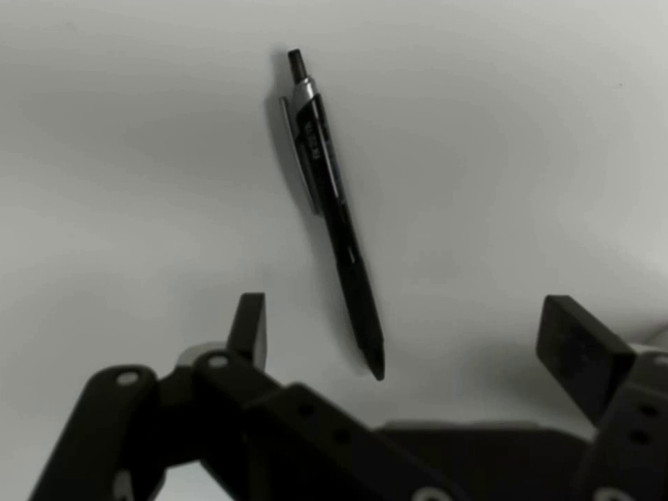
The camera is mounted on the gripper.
From the camera, how far is the point at 101,277 (centimetres)?

Roughly 21.4 cm.

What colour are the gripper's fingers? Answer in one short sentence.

The gripper's fingers are black.

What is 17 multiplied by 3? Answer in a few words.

Fifty-one

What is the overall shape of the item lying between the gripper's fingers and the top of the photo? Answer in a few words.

Long, thin and straight

I need to know which of the pen located at 342,229 and the point at 353,366 is farther from the camera.

It would be the point at 353,366.

At what distance from the camera does the point at 543,173 appear (centimetres)?

20.5 cm, roughly.

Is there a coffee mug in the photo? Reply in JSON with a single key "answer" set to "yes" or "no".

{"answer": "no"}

